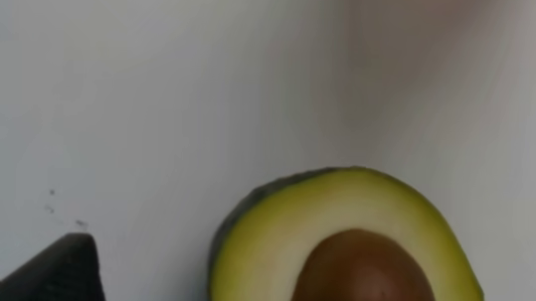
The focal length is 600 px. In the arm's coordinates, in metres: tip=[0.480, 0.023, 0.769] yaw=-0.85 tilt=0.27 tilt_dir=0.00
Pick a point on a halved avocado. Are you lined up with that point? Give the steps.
Halved avocado: at (348, 248)
Where the gripper would land: (331, 230)
Gap right in the image ≈ 0.004 m
Gap up in the image ≈ -0.003 m
Image right, in the arm's axes = (cos(yaw), sin(yaw)) = (cos(-0.85), sin(-0.85)) = (0.660, -0.751)
Image up, in the arm's axes = (-sin(yaw), cos(yaw)) = (0.751, 0.660)
Move = gap right · image right + gap up · image up = 0.004 · (0.660, -0.751) + (-0.003) · (0.751, 0.660) = (0.000, -0.005) m
New position = tip + move = (0.480, 0.023) + (0.000, -0.005) = (0.480, 0.018) m
Length of the move = √(0.000² + (-0.005)²) = 0.005 m
Lined up (within 0.02 m)? 0.005 < 0.02, so yes
